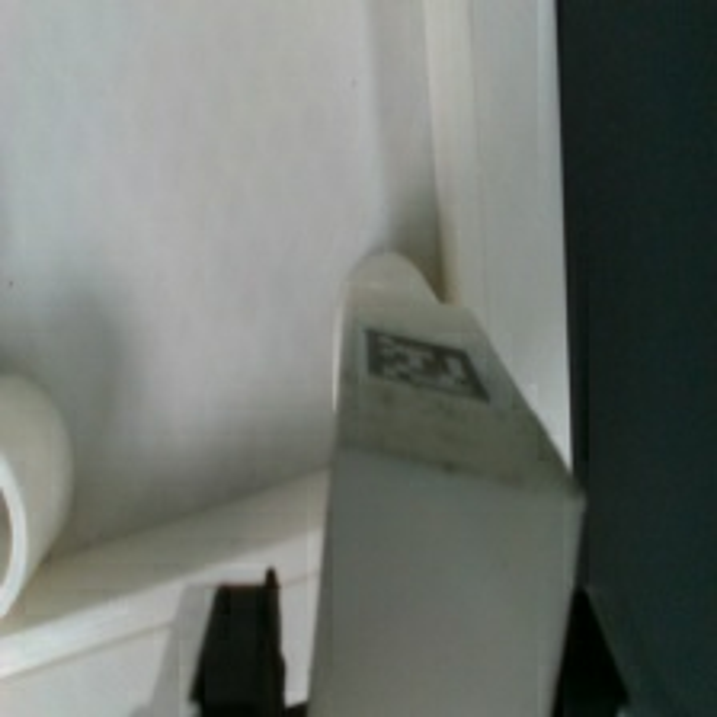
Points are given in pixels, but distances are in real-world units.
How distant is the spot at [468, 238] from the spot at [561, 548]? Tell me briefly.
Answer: About 2.9 in, straight-line.
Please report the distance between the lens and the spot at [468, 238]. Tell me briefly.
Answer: I'd say 5.0 in.
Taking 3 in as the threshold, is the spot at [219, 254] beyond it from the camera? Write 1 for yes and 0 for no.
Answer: 1
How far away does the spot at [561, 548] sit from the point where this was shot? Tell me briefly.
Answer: 2.3 in or so.
